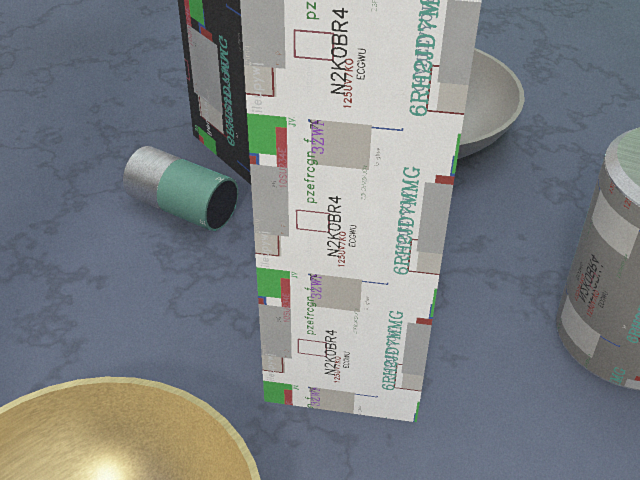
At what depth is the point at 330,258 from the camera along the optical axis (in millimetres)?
305

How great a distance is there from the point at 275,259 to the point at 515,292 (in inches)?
6.84

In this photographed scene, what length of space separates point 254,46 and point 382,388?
0.17m

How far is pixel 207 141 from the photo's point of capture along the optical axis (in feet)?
1.72

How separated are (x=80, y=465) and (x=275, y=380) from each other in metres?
0.09

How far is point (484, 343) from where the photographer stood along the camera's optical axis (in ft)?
1.32

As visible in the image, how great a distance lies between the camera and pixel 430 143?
26.4 cm

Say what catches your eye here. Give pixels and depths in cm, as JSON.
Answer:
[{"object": "battery", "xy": [181, 187], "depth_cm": 45.0}]

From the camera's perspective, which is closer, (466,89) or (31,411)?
(466,89)

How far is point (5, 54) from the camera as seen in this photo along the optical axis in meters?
0.62

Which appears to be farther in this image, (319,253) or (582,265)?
(582,265)

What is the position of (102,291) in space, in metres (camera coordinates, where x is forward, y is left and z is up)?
(0.428, 0.118, -0.028)

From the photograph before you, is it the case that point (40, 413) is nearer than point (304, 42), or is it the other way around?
point (304, 42)

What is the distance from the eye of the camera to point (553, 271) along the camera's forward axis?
44.3 centimetres

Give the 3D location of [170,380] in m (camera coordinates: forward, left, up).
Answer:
(0.383, 0.073, -0.068)

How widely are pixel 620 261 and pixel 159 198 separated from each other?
0.835 ft

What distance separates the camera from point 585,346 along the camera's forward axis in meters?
0.38

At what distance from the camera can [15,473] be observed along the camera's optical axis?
1.054 feet
